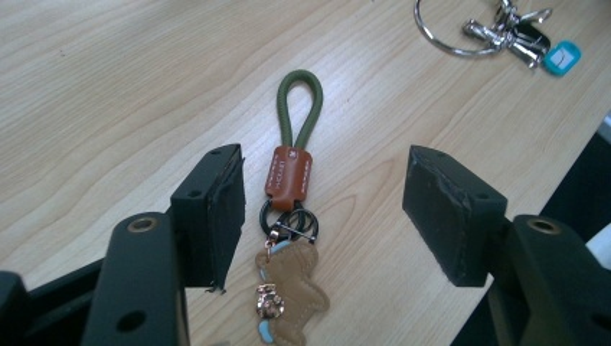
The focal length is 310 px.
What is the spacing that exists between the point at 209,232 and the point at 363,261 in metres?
0.132

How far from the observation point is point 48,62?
209 mm

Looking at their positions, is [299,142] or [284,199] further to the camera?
[299,142]

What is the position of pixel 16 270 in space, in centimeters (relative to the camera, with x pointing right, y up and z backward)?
(-15.4, -5.2, -16.6)

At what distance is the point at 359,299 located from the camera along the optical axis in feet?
0.597

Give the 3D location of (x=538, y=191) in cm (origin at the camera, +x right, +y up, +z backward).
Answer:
(16.9, -1.3, -22.3)

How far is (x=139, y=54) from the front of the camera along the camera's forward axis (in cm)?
22.0

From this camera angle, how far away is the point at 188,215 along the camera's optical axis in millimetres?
77

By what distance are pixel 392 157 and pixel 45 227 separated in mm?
216

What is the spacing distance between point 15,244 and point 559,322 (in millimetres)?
234

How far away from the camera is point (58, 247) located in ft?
0.565

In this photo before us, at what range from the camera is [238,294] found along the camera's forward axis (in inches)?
6.89

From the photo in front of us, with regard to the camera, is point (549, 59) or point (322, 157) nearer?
point (322, 157)

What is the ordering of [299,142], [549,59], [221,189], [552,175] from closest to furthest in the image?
[221,189] < [299,142] < [552,175] < [549,59]

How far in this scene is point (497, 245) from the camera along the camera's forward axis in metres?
0.075

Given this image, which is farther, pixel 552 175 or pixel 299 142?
pixel 552 175

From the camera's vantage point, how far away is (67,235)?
0.573 ft

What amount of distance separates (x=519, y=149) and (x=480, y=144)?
0.105 feet

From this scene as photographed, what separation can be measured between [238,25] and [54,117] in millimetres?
141

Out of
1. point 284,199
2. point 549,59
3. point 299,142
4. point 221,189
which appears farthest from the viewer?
point 549,59

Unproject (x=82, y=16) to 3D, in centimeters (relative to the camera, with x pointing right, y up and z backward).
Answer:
(-16.1, 11.3, -22.5)

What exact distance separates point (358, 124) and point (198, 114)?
0.111m

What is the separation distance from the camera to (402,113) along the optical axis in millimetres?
231
